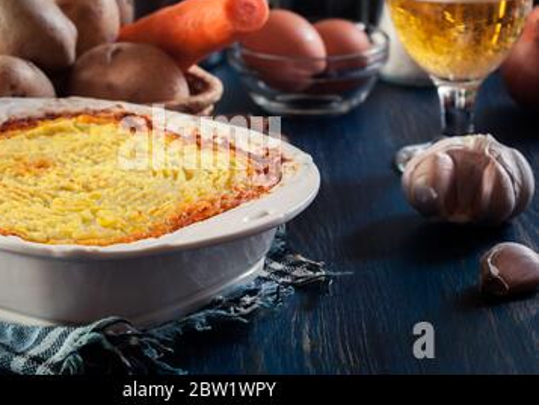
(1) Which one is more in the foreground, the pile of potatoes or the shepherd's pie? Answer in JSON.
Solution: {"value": "shepherd's pie"}
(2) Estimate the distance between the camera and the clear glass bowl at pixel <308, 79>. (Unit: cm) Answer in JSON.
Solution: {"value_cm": 112.1}
